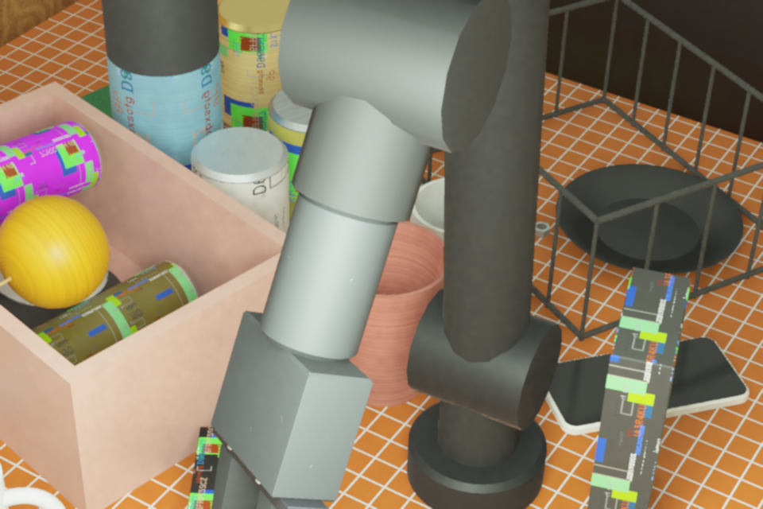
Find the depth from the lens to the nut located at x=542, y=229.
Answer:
About 1297 mm
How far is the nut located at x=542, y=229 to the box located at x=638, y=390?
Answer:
About 391 mm
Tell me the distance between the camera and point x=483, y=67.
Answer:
About 667 mm
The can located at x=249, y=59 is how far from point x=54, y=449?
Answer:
About 454 mm
